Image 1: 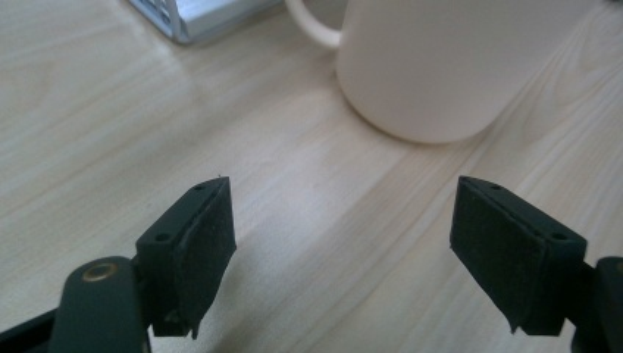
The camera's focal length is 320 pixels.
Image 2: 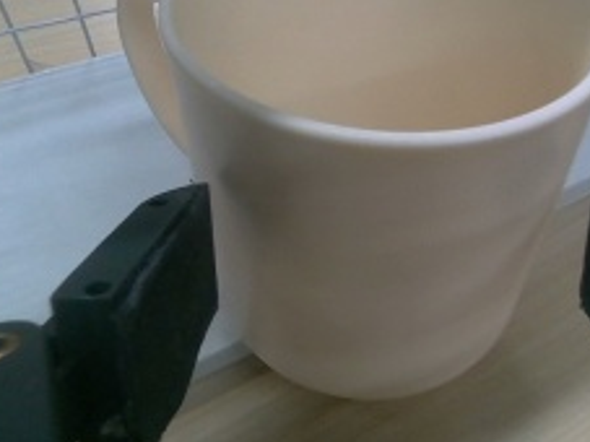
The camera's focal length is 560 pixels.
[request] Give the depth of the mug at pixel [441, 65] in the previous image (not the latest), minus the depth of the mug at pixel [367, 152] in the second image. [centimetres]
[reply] 4.4cm
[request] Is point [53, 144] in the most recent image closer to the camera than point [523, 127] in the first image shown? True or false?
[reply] False
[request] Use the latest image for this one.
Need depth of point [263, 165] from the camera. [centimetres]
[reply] 7.7cm
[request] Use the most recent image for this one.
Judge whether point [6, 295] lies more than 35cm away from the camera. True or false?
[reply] False
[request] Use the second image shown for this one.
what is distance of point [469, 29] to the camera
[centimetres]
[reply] 13.0cm
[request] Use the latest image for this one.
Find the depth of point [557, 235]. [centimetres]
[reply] 19.6cm
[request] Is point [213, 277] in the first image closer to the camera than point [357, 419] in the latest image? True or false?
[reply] True
